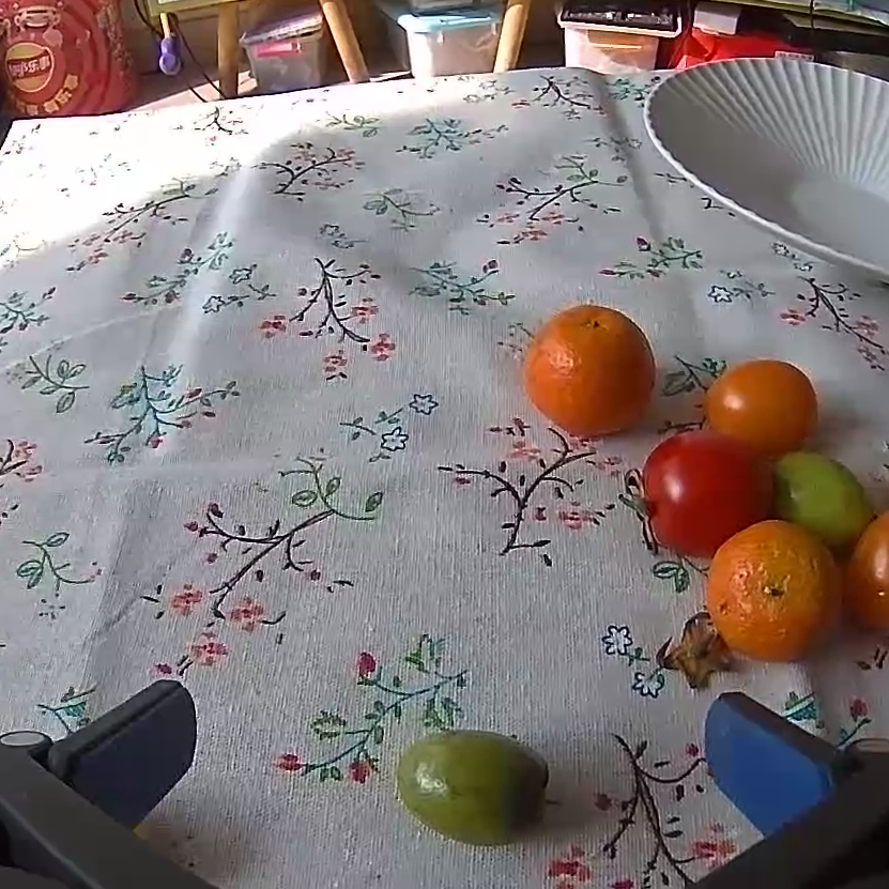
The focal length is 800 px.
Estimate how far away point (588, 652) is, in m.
0.211
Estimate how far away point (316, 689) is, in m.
0.209
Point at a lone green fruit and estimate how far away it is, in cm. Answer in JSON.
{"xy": [472, 787], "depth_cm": 16.8}
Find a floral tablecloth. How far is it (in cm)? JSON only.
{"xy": [282, 293], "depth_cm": 30.2}
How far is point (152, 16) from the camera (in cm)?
100.3
